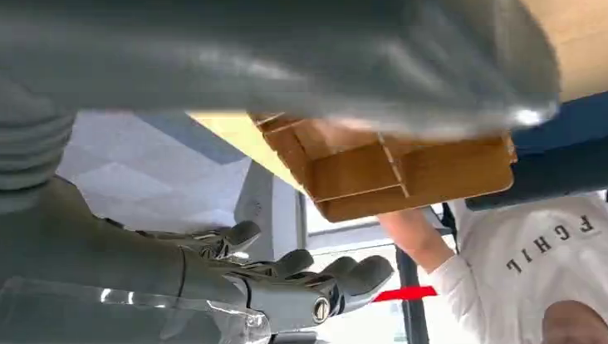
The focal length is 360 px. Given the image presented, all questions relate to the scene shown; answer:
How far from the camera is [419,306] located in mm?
3187

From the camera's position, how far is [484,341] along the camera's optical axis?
0.820 meters

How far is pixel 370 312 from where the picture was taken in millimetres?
3426

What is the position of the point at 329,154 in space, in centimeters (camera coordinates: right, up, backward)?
(2.9, 2.0, -41.4)

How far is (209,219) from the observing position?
10.369 feet

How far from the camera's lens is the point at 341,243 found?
355.9cm

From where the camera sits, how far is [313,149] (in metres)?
0.413

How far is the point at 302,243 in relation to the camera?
5.360 feet

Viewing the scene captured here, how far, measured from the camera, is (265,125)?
343 millimetres

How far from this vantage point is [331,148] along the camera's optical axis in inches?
16.10
